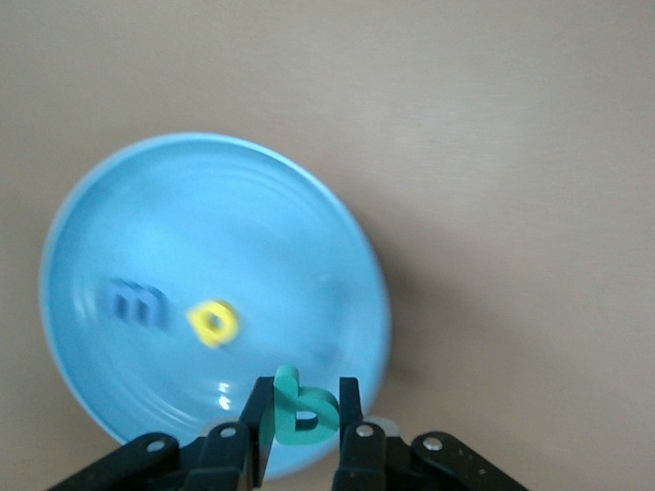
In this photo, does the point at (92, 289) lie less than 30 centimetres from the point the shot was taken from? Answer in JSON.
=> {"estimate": true}
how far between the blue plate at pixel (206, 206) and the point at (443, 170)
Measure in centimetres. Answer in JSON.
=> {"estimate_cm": 13.4}
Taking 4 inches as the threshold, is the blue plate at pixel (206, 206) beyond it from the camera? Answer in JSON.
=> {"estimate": true}
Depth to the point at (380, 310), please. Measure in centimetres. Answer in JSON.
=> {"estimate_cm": 20.7}
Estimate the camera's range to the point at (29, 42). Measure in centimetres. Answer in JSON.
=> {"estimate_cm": 23.3}
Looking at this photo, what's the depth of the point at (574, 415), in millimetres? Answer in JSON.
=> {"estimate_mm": 223}
